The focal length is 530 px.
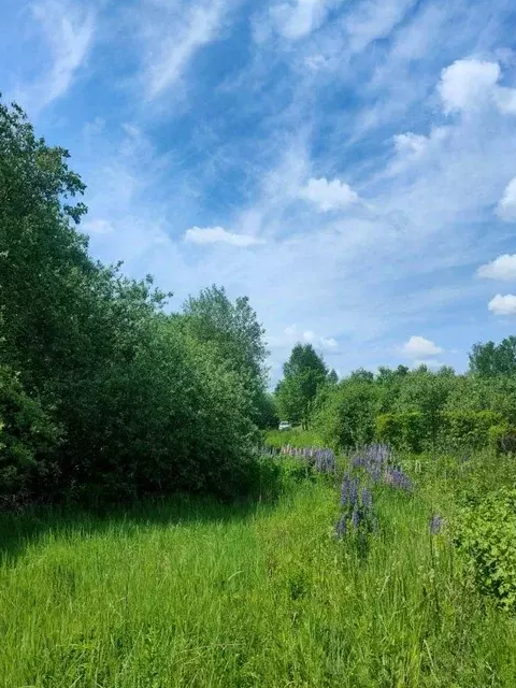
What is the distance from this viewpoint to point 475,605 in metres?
3.83

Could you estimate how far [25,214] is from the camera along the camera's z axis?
35.5 feet

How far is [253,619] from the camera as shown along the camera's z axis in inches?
139

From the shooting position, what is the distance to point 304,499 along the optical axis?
7.88m

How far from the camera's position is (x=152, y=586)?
4.05 metres

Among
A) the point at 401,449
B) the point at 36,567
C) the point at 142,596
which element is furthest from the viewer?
the point at 401,449

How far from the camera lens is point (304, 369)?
6511cm

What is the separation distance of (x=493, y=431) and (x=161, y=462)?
388 inches

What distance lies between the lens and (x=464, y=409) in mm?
18603

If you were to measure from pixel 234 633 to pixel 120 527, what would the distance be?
3.35 metres

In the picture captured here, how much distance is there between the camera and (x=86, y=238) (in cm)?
1290

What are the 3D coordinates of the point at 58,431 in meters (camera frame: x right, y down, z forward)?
(-2.87, 1.26, 7.56)

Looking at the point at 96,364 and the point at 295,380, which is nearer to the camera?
the point at 96,364

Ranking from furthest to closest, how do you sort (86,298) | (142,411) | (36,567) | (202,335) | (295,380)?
(295,380) > (202,335) > (86,298) > (142,411) > (36,567)

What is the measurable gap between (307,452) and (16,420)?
22.5 ft

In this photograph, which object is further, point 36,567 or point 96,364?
point 96,364

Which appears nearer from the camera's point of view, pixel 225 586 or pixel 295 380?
pixel 225 586

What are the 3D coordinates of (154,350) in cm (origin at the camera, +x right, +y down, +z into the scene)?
(-208, 15, 1067)

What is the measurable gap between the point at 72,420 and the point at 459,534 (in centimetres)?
658

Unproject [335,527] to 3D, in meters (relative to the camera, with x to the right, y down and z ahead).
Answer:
(0.79, 1.85, 5.33)

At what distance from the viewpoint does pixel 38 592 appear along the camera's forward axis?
3940mm

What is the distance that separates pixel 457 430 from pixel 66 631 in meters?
14.2

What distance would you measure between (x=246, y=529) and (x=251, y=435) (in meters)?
4.16
